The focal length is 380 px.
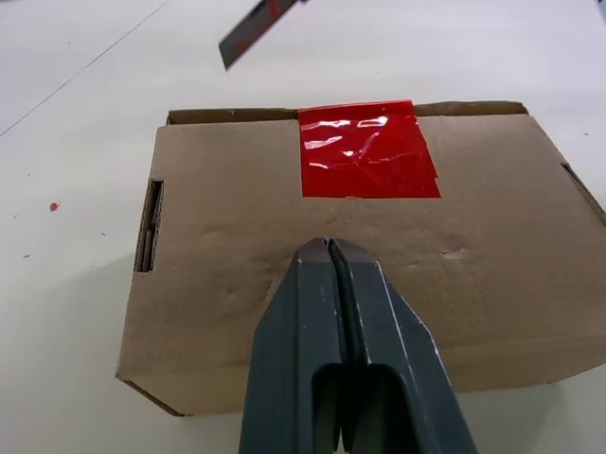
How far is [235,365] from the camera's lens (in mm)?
85

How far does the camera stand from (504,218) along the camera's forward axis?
0.113m

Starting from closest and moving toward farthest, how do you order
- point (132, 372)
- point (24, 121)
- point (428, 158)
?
1. point (132, 372)
2. point (428, 158)
3. point (24, 121)

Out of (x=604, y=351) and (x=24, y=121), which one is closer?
(x=604, y=351)

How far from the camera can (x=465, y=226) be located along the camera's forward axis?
11.2 centimetres

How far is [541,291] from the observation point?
0.098 m

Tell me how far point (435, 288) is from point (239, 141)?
79mm

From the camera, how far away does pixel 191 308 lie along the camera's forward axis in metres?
0.095

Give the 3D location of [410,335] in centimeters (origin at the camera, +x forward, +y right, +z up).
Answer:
(6.1, 1.8, -1.8)

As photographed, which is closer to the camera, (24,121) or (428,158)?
(428,158)

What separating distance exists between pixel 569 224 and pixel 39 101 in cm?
34.7

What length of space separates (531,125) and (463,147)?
0.102 feet

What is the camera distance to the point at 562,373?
0.118m

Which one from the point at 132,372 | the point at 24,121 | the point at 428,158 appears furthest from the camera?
the point at 24,121

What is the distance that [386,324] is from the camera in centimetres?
6.2

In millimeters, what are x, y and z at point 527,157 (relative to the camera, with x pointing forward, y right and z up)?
(128, 78, 25)

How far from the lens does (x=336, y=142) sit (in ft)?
0.421

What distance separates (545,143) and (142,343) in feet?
0.477

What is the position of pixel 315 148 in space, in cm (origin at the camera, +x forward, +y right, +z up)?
(12.7, 0.4, 2.7)

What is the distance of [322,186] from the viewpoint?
4.62 inches

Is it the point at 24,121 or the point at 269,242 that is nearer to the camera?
the point at 269,242

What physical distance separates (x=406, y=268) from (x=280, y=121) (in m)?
0.069

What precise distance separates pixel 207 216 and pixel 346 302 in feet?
0.199
